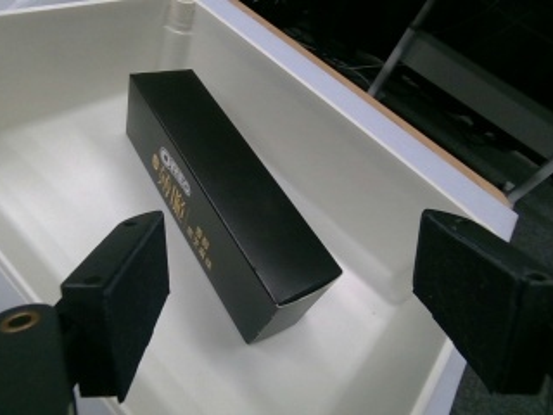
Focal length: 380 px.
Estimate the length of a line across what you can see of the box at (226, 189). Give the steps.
Physical size ≈ 6.9 cm
Opposite edges: (176, 220), (265, 167)
Size in pixels = √((265 - 176)² + (220 - 167)²) = 104 px
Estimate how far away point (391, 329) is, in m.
0.254
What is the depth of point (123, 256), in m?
0.074
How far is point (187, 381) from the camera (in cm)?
20.2
